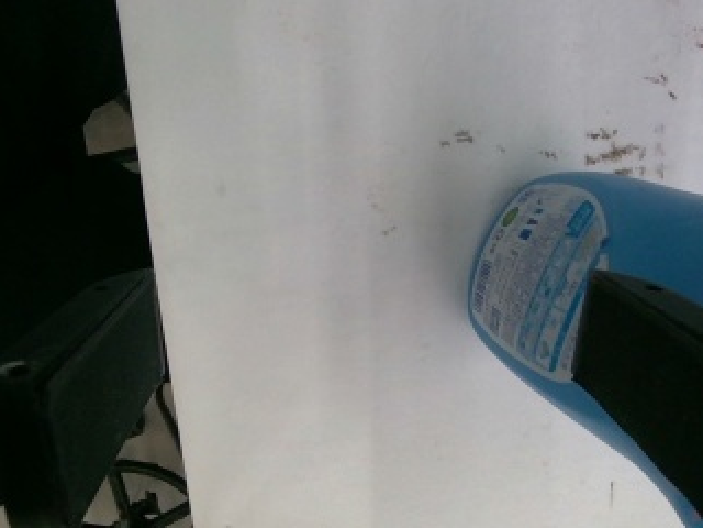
**Question:** Estimate the camera's range to pixel (242, 491). Give it in inches.
**Answer:** 10.4

**Question:** How far apart are pixel (609, 146) and pixel (205, 216) in real space, point to point? Give it in inches.
**Answer:** 8.1

**Question:** please estimate depth for pixel (583, 199)
Give it in inches.
**Answer:** 7.0

**Question:** What is the distance between the camera and pixel (464, 238)? Give it in inches.
**Answer:** 9.7

